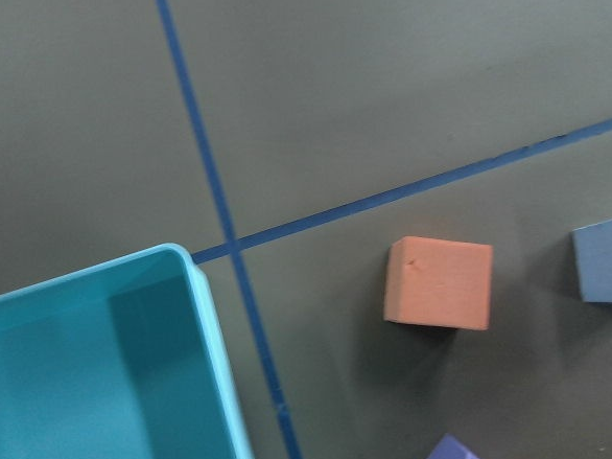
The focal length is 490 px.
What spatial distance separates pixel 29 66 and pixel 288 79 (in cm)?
22.9

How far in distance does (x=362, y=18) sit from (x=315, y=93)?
0.083m

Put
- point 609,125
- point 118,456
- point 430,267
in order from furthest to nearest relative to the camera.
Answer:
point 609,125 > point 118,456 > point 430,267

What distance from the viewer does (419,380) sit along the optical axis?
0.395 meters

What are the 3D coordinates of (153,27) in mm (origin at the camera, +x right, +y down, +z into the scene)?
(-137, -180, 430)

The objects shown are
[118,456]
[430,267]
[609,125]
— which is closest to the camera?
[430,267]

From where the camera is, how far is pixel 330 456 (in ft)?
1.264

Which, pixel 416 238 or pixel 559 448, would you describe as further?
pixel 559 448

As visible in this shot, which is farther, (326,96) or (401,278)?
(326,96)

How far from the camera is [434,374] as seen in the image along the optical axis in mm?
396

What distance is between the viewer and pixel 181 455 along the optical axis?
1.249ft

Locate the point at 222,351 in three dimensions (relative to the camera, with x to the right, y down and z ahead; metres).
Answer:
(-0.065, 0.096, 0.383)

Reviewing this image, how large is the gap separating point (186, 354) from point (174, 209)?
0.120 meters

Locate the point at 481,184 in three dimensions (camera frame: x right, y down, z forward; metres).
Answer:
(0.151, -0.039, 0.419)

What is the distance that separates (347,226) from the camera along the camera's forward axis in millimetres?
411

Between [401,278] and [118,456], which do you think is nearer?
[401,278]

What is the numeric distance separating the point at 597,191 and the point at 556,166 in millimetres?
41

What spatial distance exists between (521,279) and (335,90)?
225 mm

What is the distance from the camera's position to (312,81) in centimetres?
42.7

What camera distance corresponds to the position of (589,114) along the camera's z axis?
1.411 ft

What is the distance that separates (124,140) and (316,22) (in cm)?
20.0

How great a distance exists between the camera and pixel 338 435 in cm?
38.7

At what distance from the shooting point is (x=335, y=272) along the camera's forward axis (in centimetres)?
40.5
